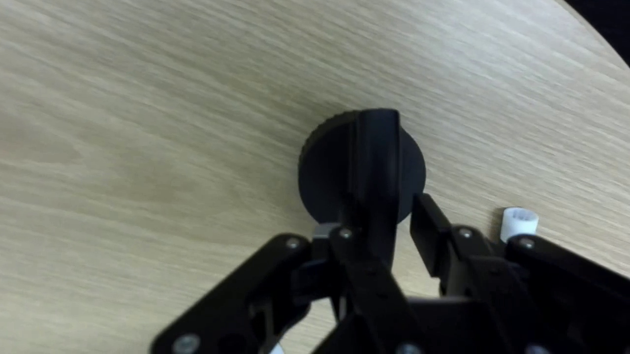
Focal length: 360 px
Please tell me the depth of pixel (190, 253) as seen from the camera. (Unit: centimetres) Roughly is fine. 23 centimetres
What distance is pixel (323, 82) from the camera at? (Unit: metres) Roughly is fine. 0.19 metres
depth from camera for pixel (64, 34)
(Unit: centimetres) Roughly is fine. 17 centimetres
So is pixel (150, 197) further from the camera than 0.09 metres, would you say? Yes
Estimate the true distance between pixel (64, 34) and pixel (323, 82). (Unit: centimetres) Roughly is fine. 13 centimetres
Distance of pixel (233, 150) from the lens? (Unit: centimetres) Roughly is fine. 20 centimetres
